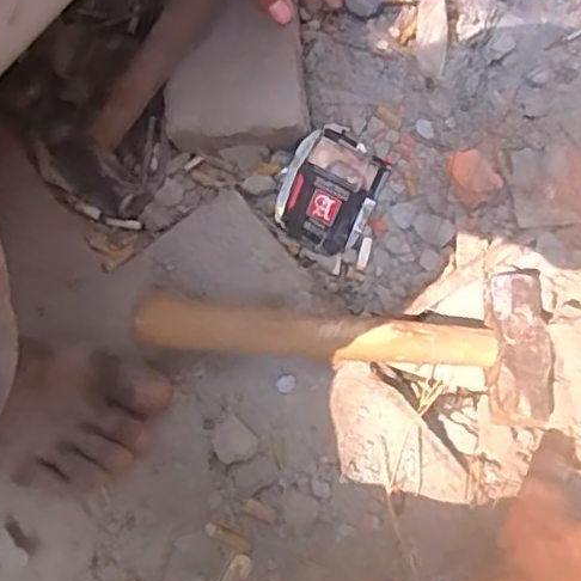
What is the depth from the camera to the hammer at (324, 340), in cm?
51.6
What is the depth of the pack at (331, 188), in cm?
60.2
